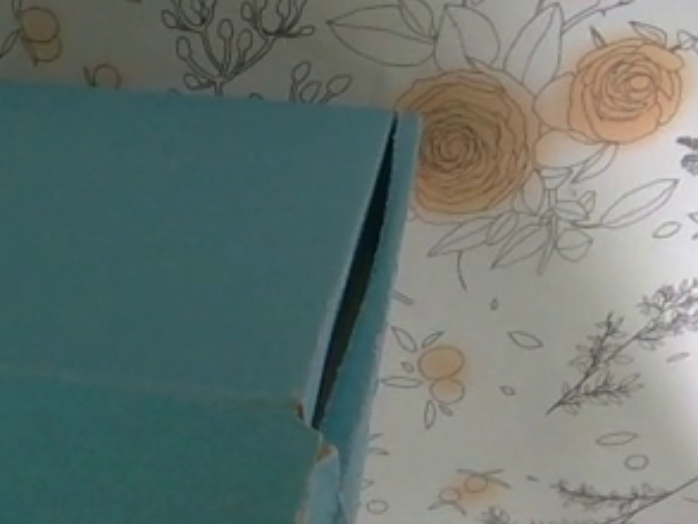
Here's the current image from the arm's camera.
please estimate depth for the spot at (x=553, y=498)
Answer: about 29.2 cm
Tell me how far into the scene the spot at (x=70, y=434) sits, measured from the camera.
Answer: about 9.4 cm
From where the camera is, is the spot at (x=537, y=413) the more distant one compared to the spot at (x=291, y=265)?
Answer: yep
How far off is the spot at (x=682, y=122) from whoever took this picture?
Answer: about 23.6 cm
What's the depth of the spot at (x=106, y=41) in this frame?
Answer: about 22.6 cm
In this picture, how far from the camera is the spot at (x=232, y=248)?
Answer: about 13.5 cm
